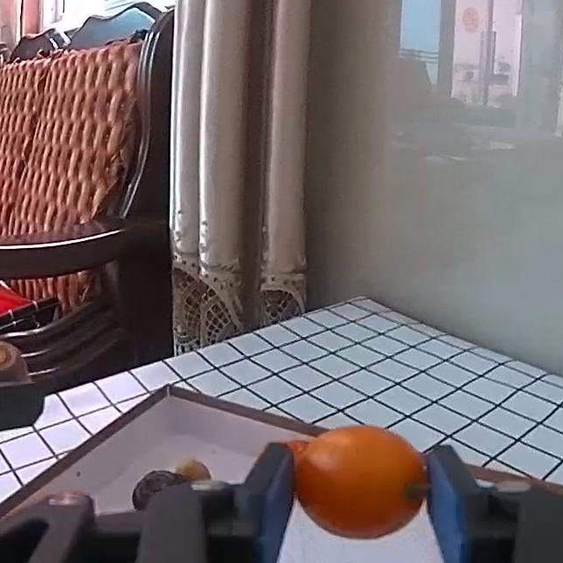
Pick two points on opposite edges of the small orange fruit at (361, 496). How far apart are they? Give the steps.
True span ≈ 2.4 cm
Edges: (361, 426), (361, 537)
Apparent span = 537 - 426 = 111 px
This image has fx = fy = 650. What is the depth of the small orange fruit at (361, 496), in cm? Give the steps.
Depth = focal length · true span / apparent span = 650 · 2.4 / 111 = 14.1 cm
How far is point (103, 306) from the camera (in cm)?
98.5
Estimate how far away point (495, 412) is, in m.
0.610
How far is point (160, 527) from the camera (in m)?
0.081
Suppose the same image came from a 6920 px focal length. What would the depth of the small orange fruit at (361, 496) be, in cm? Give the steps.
Depth = focal length · true span / apparent span = 6920 · 2.4 / 111 = 149.6 cm
